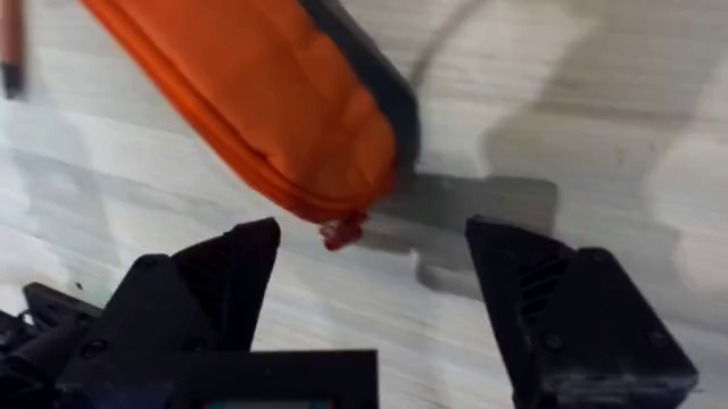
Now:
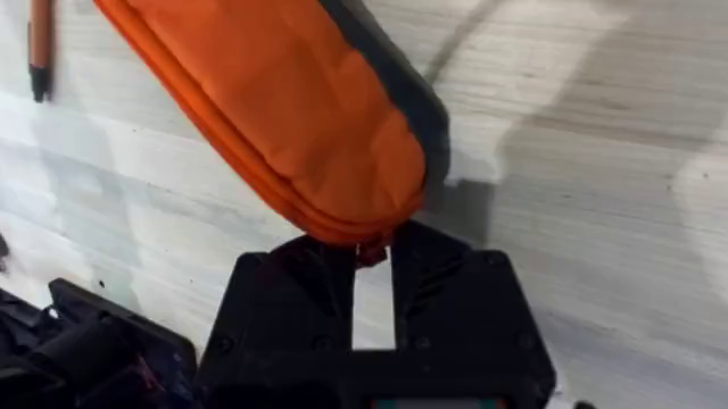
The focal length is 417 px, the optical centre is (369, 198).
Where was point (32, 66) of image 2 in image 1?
[3, 63]
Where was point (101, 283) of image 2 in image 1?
[78, 285]
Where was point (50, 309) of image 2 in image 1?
[25, 314]
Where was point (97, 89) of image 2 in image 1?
[70, 84]
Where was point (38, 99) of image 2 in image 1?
[9, 97]
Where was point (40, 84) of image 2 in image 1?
[11, 81]
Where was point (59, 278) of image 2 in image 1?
[34, 283]
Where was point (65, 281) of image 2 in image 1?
[40, 285]
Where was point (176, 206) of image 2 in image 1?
[155, 201]
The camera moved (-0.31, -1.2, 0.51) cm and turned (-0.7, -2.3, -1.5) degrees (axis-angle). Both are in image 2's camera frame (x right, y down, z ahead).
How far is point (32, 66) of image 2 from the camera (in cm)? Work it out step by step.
Same point in image 1: (3, 63)
Lens distortion: small
Without the rotation = (3, 63) rotated by (0.7, 2.3, 1.5) degrees = (34, 53)
Shift in y = 53 - 66 = -13 px
Pixels from centre = 53 - 198 = -145 px
Depth = (focal length * move down - pixels from centre * move ahead) / shift = (417 * (-1.2) - (-145) * 0.51) / (-13) = (-500.4 - (-73.95)) / (-13) = -426.45 / (-13) = 32.8 cm
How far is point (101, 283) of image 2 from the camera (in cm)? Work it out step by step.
Same point in image 1: (78, 285)
Lens distortion: small
Without the rotation = (78, 285) rotated by (0.7, 2.3, 1.5) degrees = (101, 270)
Shift in y = 270 - 283 = -13 px
Pixels from centre = 270 - 198 = 72 px
Depth = (focal length * move down - pixels from centre * move ahead) / shift = (417 * (-1.2) - 72 * 0.51) / (-13) = (-500.4 - 36.72) / (-13) = -537.12 / (-13) = 41.3 cm
